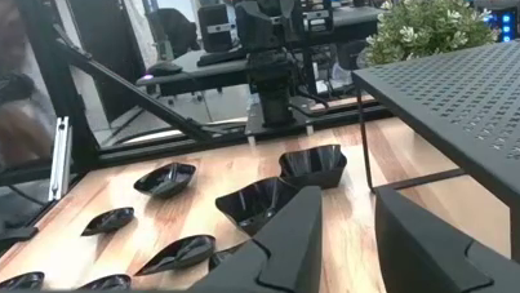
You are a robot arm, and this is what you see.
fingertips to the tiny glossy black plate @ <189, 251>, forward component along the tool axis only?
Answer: approximately 27.3 cm
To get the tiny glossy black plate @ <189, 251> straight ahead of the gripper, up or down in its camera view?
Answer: down
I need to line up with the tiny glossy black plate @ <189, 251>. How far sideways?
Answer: left: 13.9 cm
